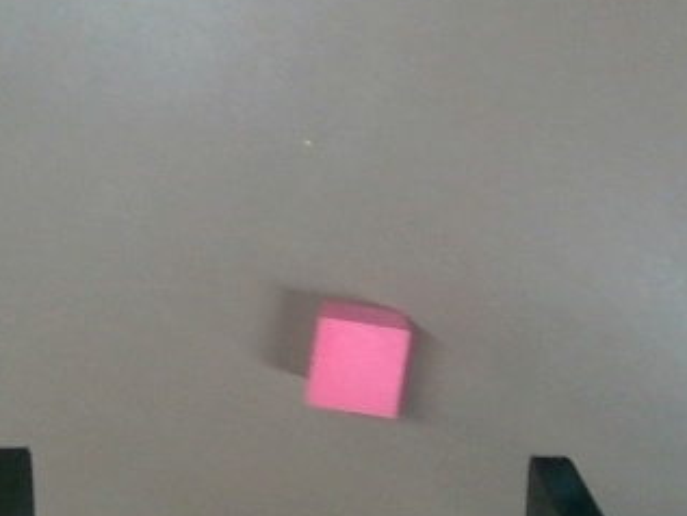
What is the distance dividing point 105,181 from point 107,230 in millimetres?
36

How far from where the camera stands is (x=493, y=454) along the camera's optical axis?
2.047 ft

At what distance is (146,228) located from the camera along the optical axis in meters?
0.609

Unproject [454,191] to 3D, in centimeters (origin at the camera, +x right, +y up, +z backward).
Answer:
(7.9, 4.8, -60.1)

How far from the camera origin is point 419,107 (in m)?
0.595

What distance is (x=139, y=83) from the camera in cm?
59.7

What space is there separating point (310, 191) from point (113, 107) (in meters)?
0.156

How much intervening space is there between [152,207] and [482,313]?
25.0 centimetres

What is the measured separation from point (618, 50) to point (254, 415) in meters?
0.370

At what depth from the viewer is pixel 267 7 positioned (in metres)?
0.588

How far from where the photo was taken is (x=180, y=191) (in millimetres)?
606

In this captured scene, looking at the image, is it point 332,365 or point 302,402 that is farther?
point 302,402

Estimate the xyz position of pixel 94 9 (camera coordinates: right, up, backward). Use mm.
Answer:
(-180, 179, -591)

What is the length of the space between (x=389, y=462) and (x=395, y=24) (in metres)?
0.316

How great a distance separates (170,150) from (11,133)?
0.117m

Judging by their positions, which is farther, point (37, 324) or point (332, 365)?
point (37, 324)

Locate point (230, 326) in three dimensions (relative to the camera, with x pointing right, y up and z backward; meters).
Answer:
(-0.082, -0.049, -0.617)

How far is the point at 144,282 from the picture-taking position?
0.614m

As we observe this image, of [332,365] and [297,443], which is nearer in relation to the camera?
[332,365]

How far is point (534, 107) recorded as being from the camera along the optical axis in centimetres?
59.3

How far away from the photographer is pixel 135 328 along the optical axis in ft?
2.028
